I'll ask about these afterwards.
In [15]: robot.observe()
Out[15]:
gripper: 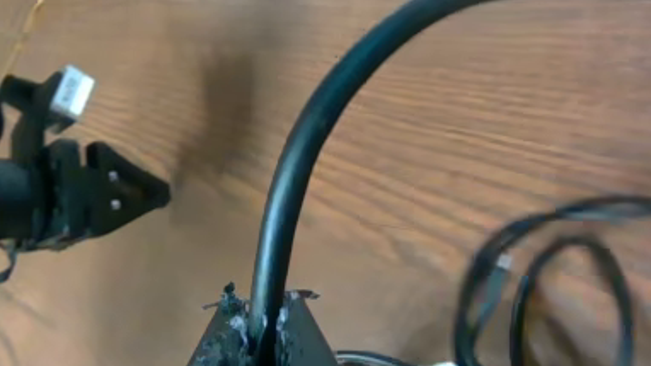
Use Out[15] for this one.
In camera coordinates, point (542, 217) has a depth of 32.2 cm.
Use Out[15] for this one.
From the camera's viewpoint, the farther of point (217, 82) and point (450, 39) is point (217, 82).
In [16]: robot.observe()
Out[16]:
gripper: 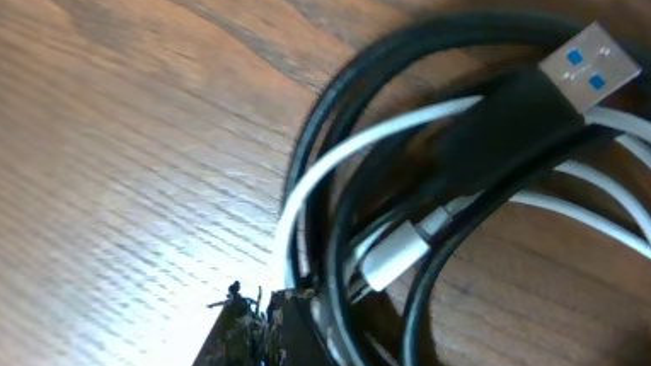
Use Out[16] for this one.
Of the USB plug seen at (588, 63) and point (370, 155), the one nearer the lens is the USB plug seen at (588, 63).
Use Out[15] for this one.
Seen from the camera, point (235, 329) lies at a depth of 8.5 cm.
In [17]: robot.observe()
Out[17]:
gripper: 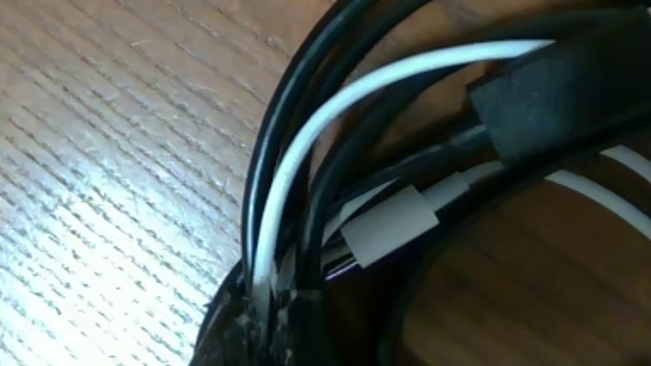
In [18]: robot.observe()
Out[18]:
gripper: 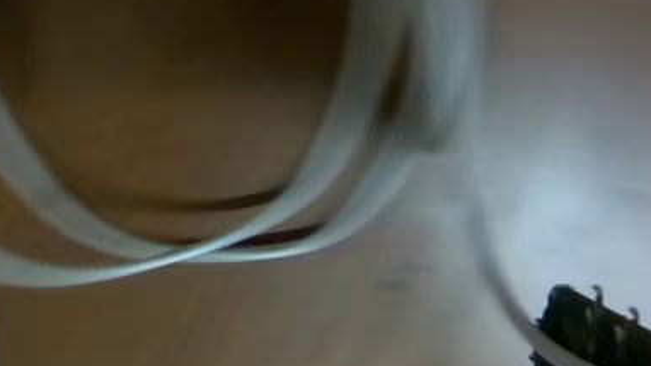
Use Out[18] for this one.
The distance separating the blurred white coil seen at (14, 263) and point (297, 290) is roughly 7.9 cm.
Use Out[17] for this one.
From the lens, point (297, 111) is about 10.2 cm away.
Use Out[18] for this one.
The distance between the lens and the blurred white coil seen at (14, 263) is 14.6 cm.
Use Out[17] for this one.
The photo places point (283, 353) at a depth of 8.1 cm.
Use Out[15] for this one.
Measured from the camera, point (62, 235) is 34.5 cm away.
